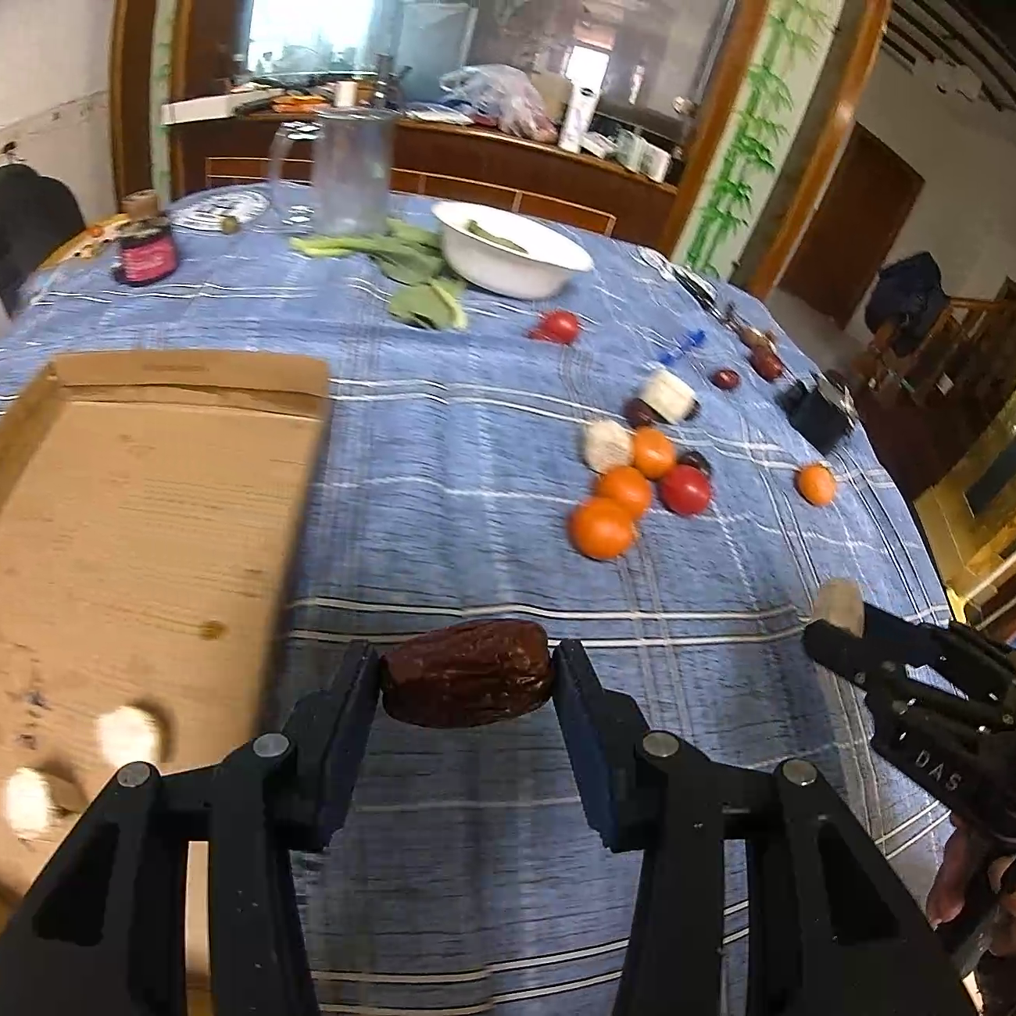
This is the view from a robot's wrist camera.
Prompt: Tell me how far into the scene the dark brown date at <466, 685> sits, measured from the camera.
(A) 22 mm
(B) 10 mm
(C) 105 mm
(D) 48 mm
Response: (C)

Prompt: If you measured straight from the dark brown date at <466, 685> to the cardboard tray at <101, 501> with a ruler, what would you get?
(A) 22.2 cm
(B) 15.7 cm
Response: (A)

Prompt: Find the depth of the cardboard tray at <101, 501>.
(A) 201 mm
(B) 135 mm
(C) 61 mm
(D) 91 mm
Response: (A)

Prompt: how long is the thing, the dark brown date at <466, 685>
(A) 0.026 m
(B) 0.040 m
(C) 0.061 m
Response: (B)

